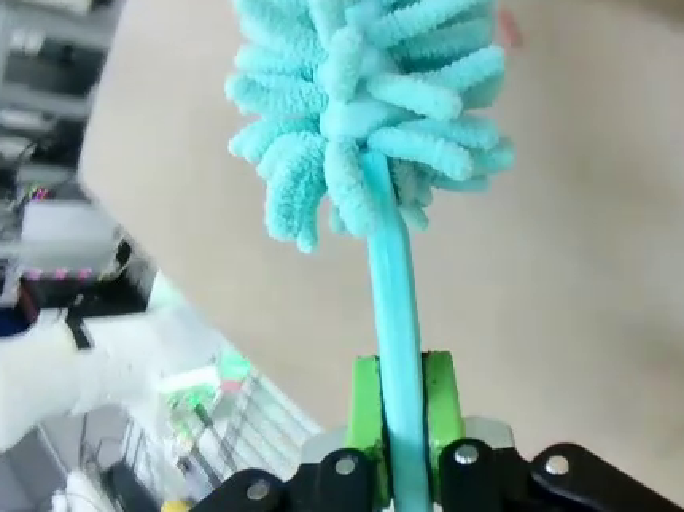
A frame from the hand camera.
which of the surface at (503, 404) and the surface at (256, 70) does the camera see from farther away
The surface at (503, 404)
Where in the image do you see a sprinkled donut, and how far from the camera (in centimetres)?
No sprinkled donut in view, so I can't say.
In this picture, how far from the camera is the duster at (366, 18)? Roughly is fine.
13 centimetres
